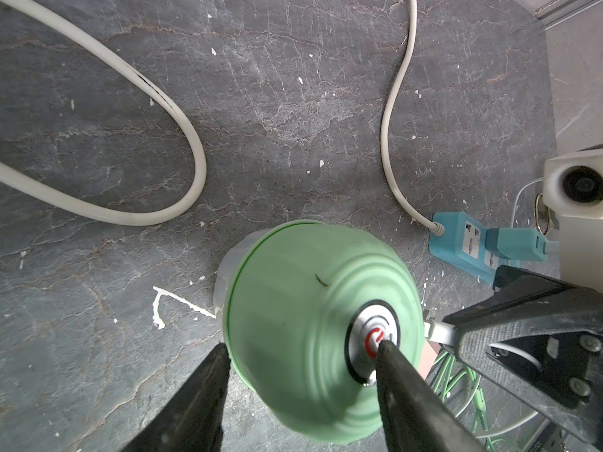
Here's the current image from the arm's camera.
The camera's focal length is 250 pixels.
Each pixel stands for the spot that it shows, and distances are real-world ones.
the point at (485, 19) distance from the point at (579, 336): 47.2 cm
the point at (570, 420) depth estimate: 12.5 cm
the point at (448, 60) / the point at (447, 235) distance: 22.6 cm
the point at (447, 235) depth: 28.4 cm
